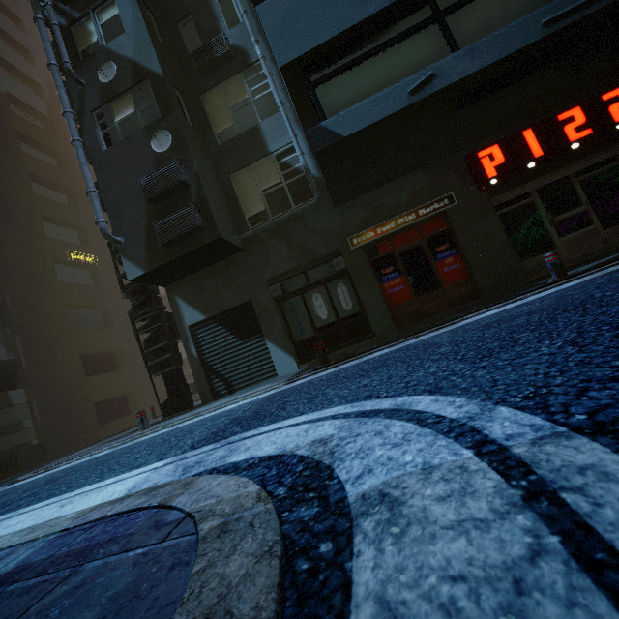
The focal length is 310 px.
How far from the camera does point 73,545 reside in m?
1.62

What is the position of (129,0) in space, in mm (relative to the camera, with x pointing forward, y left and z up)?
(9031, 5264, 9017)

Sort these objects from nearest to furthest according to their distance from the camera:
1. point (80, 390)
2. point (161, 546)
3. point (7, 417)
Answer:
point (161, 546) → point (7, 417) → point (80, 390)

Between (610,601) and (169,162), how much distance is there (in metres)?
9.75

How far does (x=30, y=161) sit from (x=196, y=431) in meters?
25.2

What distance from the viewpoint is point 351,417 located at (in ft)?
6.70

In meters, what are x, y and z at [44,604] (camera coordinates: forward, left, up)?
(1.12, 0.96, -1.07)

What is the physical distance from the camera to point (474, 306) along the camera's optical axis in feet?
25.4

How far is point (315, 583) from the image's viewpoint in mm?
770

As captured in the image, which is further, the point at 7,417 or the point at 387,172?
the point at 7,417

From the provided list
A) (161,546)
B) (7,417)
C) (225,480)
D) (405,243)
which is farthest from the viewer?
(7,417)

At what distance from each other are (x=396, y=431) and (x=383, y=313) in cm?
730

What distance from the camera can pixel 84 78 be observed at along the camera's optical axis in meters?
9.26

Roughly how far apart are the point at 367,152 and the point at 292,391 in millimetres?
5317

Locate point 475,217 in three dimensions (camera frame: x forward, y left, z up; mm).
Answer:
(8188, -4388, 2443)

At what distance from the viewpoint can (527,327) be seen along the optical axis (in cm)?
280

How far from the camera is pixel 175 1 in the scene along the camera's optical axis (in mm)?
10469

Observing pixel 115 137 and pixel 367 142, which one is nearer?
pixel 367 142

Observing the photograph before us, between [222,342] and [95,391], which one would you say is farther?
[95,391]

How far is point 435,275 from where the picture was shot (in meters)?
8.50

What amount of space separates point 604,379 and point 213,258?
9246 mm

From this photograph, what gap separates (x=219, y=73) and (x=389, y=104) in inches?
282

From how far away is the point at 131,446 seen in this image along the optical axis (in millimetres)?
5809
